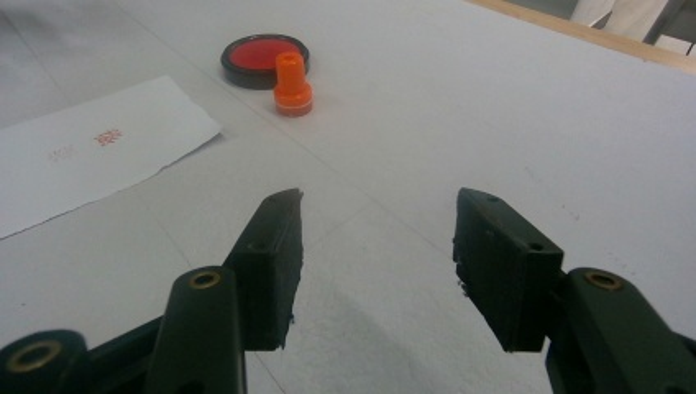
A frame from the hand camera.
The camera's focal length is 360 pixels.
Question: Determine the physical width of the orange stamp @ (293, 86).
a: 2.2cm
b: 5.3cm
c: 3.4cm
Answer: a

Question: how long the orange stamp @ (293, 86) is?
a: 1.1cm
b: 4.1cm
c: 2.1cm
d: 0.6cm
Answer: b

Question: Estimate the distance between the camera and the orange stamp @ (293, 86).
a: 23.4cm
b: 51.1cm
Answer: a

